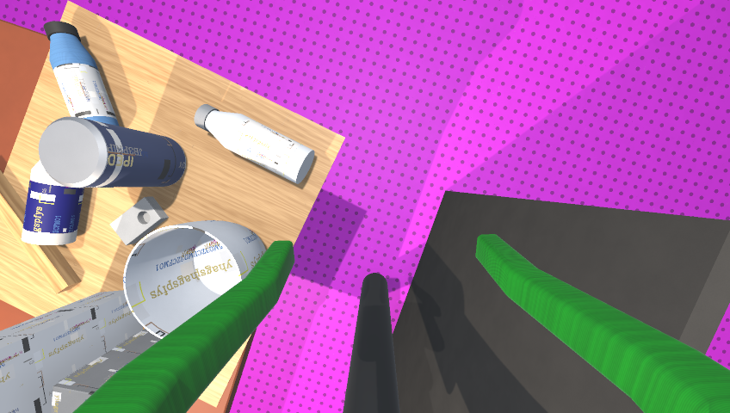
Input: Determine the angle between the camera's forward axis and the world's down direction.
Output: Roughly 5°
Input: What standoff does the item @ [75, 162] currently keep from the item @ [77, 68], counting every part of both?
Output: Roughly 2.6 centimeters
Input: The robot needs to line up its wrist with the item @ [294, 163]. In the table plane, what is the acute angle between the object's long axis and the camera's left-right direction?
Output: Roughly 27°
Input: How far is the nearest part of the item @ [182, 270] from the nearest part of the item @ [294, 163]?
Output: Roughly 7.7 centimeters
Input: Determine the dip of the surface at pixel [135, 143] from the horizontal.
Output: Roughly 90°
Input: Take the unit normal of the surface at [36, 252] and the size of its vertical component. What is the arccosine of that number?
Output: Roughly 1°
